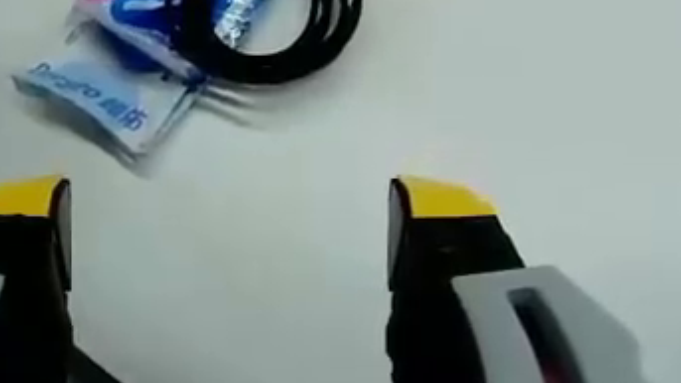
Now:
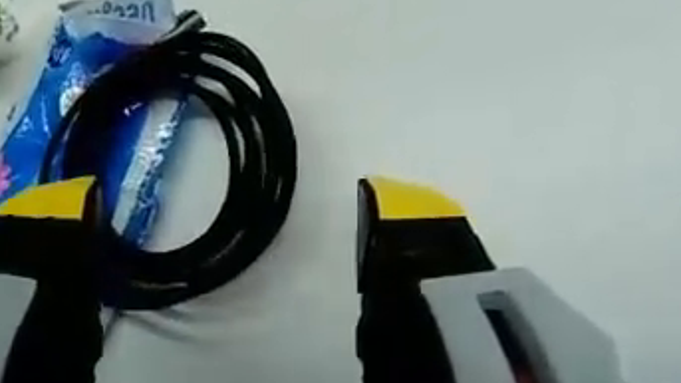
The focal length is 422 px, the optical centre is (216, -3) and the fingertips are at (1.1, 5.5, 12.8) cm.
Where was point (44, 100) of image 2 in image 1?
out of view
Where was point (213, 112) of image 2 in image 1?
out of view
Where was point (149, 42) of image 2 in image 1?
out of view
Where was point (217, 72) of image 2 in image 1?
out of view
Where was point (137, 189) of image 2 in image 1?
[235, 18]
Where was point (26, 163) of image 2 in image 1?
out of view
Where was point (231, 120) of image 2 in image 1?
out of view
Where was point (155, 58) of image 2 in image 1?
out of view
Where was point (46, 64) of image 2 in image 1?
out of view
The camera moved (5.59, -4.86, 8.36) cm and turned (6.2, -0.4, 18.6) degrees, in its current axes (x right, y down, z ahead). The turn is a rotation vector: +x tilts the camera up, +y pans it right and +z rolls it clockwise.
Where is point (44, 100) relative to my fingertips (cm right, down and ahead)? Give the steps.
Match in image 1: out of view, so can't triangulate
Depth ~ 21.8 cm
Right of the camera ~ -9.6 cm
Down from the camera ~ 5.8 cm
Offset = (right, down, depth) - fingertips = (-9.6, 5.8, 21.8) - (1.1, 5.5, 12.8) = (-10.7, 0.3, 9.0) cm
Between the fingers? no
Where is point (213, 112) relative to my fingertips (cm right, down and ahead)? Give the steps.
Match in image 1: out of view, so can't triangulate
Depth ~ 16.9 cm
Right of the camera = (x - centre x) * depth / focal length = (213 - 216) * 16.9 / 422 = -0.1 cm
Down from the camera = (y - centre y) * depth / focal length = (112 - (-3)) * 16.9 / 422 = 4.6 cm
Offset = (right, down, depth) - fingertips = (-0.1, 4.6, 16.9) - (1.1, 5.5, 12.8) = (-1.2, -0.9, 4.1) cm
Between the fingers? no
